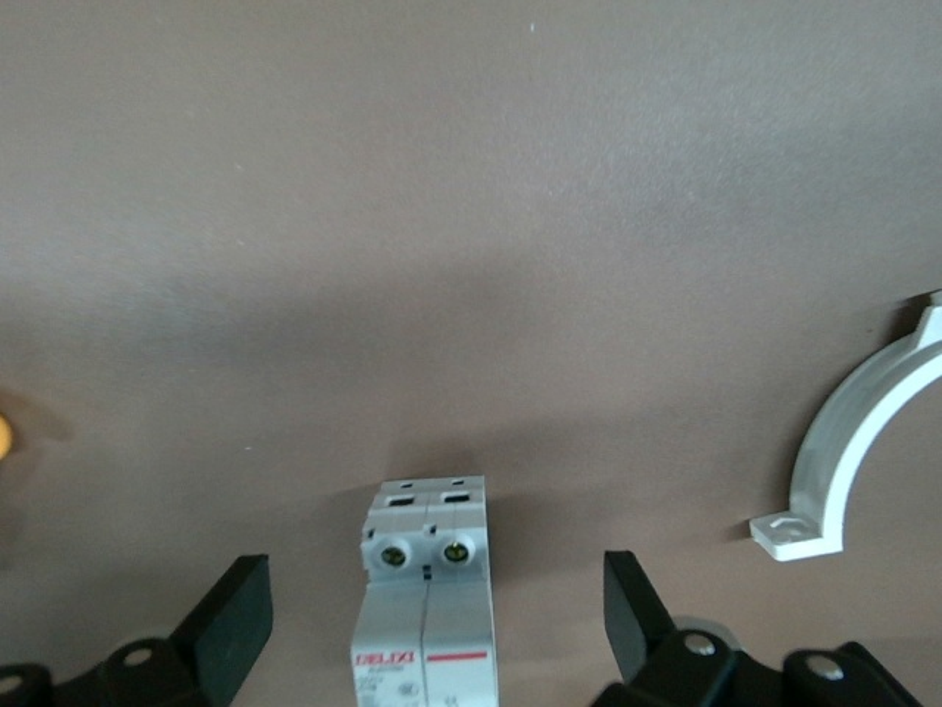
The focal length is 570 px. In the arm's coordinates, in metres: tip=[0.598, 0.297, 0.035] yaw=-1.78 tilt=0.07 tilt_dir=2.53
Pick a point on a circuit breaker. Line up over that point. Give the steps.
Circuit breaker: pixel (424, 609)
Going straight down, the gripper lands at: (437, 563)
Gap right in the picture ~ -0.002 m
Gap up in the picture ~ -0.008 m
Picture right, in the arm's axes = (cos(yaw), sin(yaw)) = (cos(-1.78), sin(-1.78)) = (-0.208, -0.978)
Picture up, in the arm's axes = (-sin(yaw), cos(yaw)) = (0.978, -0.208)
Move = gap right * picture right + gap up * picture up = -0.002 * (-0.208, -0.978) + (-0.008) * (0.978, -0.208) = (-0.007, 0.004) m
Goal = tip + move = (0.598, 0.297) + (-0.007, 0.004) = (0.591, 0.301) m
Distance to move = sqrt((-0.007)**2 + 0.004**2) = 0.008 m
Lined up already (within 0.02 m)? 0.008 < 0.02, so yes
